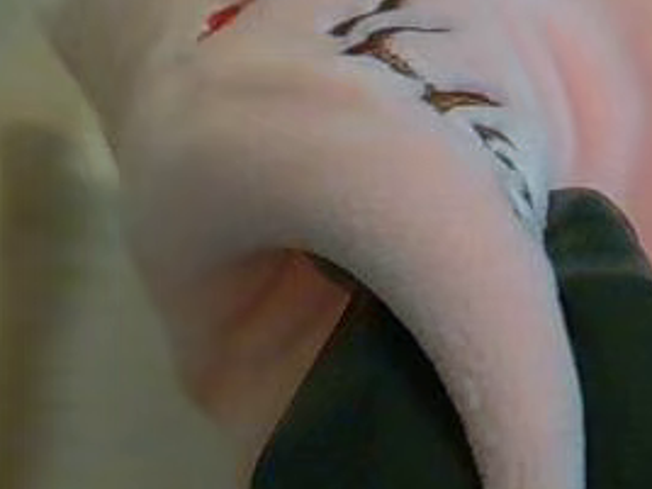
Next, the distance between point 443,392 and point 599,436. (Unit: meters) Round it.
0.01 m
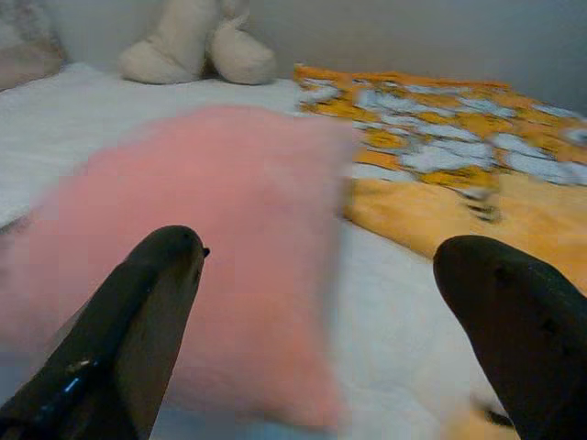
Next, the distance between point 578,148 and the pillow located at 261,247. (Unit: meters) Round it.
0.82 m
